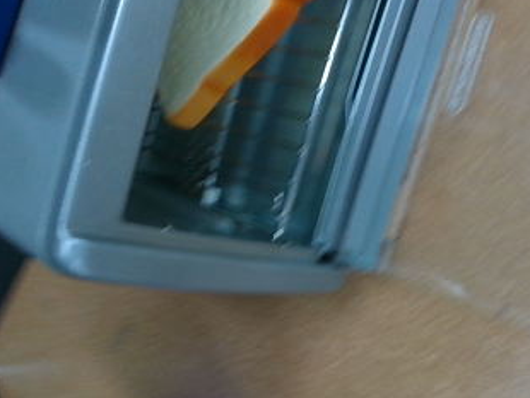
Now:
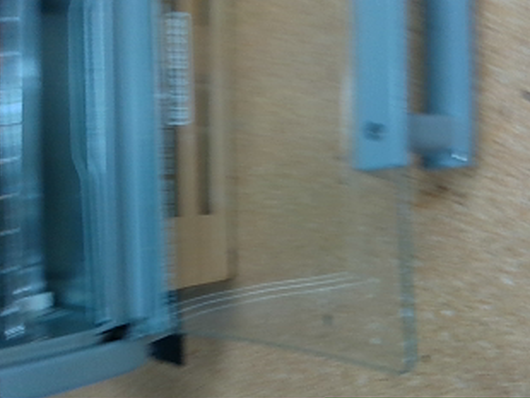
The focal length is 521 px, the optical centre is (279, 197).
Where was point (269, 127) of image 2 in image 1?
[495, 127]
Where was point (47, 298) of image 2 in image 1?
[219, 194]
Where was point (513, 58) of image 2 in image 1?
out of view
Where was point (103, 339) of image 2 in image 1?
[320, 259]
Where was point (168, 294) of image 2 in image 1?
[384, 240]
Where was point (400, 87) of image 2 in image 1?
out of view
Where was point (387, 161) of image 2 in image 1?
out of view
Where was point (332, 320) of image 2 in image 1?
[504, 308]
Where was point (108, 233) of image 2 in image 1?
[350, 171]
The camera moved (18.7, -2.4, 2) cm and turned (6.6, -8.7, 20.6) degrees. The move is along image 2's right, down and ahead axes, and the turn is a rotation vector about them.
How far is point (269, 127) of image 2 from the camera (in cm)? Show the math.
Same point in image 1: (495, 127)
Lens distortion: small
With the camera's turn undone = (495, 127) rotated by (-6.6, 8.7, -20.6) degrees = (557, 93)
Disparity in x = 557 − 269 = 288 px
Pixels from centre = 557 − 279 = 278 px
Depth = (focal length × move right − pixels from centre × move ahead) / disparity = (521 × 18.7 − 278 × 2) / 288 = (9742.7 − 556) / 288 = 9186.7 / 288 = 31.9 cm
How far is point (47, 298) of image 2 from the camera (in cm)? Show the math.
Same point in image 1: (219, 194)
Lens distortion: small
With the camera's turn undone = (219, 194) rotated by (-6.6, 8.7, -20.6) degrees = (310, 260)
Disparity in x = 310 − 47 = 263 px
Pixels from centre = 310 − 279 = 31 px
Depth = (focal length × move right − pixels from centre × move ahead) / disparity = (521 × 18.7 − 31 × 2) / 263 = (9742.7 − 62) / 263 = 9680.7 / 263 = 36.8 cm
